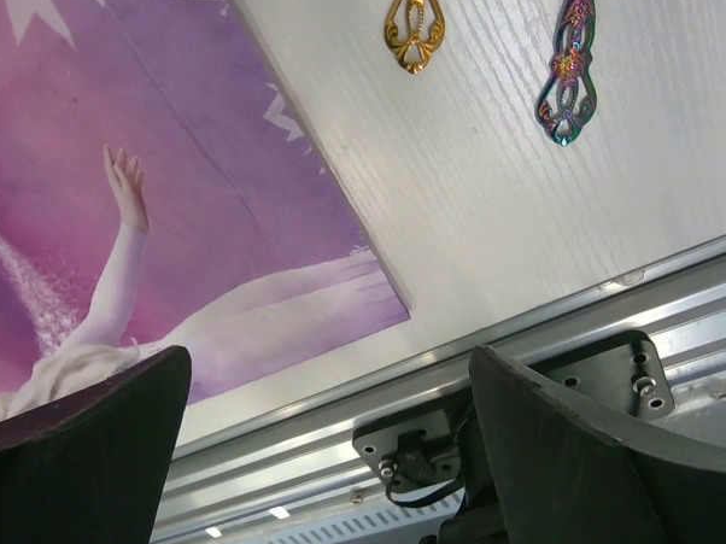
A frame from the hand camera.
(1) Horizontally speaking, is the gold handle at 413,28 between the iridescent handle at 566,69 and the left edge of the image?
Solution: yes
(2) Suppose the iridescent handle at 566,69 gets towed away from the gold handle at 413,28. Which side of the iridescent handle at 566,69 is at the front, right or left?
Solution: right
